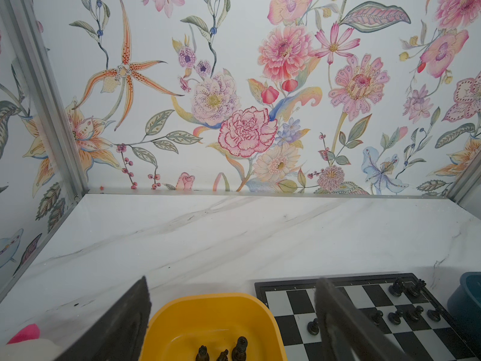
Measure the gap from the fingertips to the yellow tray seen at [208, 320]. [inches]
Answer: 9.7 inches
